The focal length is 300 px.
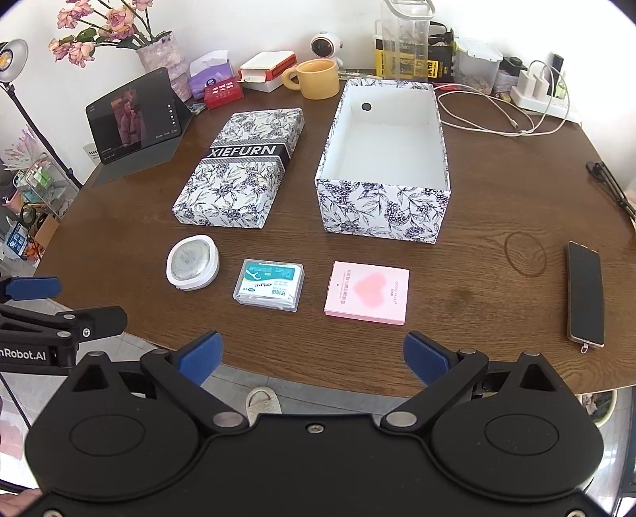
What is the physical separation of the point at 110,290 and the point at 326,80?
2.020ft

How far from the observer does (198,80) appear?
2.279ft

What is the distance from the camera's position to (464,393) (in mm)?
66

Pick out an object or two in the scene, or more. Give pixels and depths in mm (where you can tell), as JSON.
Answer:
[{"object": "wooden table", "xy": [497, 223], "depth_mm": 380}, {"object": "open floral box", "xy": [384, 167], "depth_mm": 455}, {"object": "phone", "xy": [585, 294]}]

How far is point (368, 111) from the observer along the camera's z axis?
0.50m

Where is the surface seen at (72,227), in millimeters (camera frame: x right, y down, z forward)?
(-603, -91, 550)

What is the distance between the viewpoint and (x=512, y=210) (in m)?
0.39

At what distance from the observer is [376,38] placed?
55.5cm

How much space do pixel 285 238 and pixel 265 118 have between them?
283 millimetres

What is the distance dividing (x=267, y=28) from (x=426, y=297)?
31.23 inches

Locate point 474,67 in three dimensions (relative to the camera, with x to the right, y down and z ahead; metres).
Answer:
(0.385, -0.473, 0.519)

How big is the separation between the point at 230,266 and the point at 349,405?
696mm

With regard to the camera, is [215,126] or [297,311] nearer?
[297,311]

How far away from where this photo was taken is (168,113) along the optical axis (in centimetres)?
59.6

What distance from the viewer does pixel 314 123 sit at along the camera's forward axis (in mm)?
560

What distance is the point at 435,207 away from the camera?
0.32m

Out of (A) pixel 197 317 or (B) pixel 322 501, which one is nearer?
(B) pixel 322 501

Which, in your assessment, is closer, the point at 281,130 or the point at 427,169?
the point at 427,169
